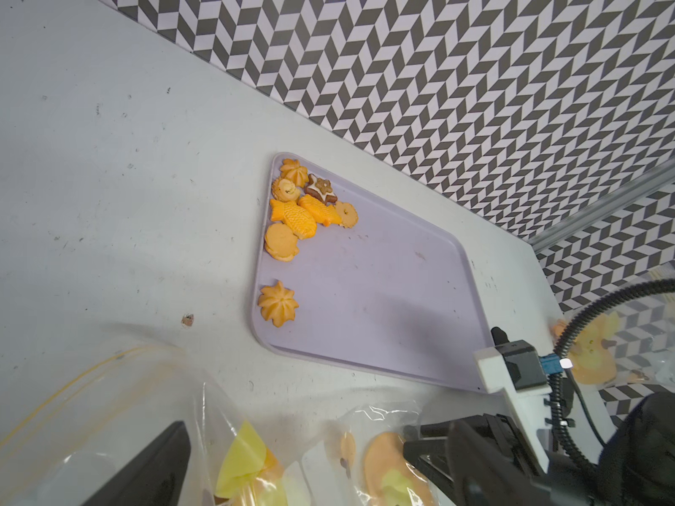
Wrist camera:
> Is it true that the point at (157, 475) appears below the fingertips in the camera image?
Yes.
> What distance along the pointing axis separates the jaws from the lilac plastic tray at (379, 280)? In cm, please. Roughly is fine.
Roughly 29 cm ahead of the tips.
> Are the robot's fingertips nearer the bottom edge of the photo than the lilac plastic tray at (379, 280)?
Yes.
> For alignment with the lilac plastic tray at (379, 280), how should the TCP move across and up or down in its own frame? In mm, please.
The gripper should go 113 mm to the right and 109 mm down.
